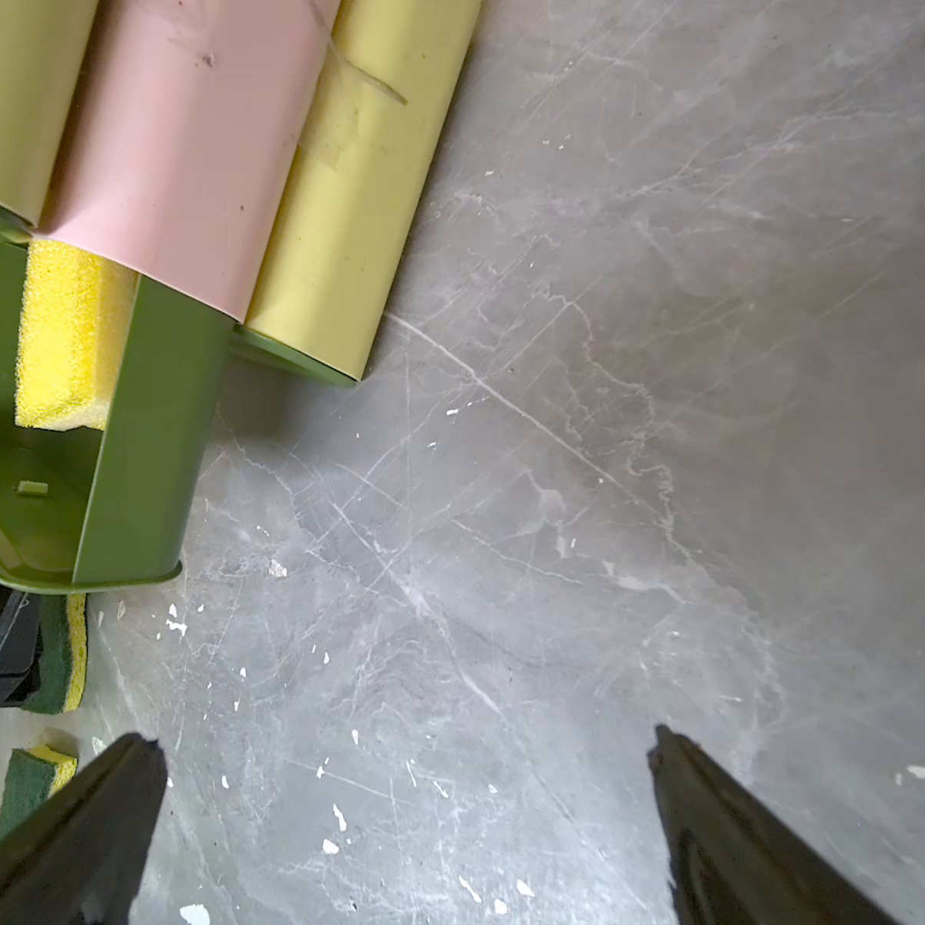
- Which way, left or right, should you tell someone standing behind the camera and facing the same way to turn so the yellow sponge at (65, 337) is straight ahead?
= left
- If the yellow sponge at (65, 337) were slid right in the camera's view with the gripper held still, would the two get closer?
= yes
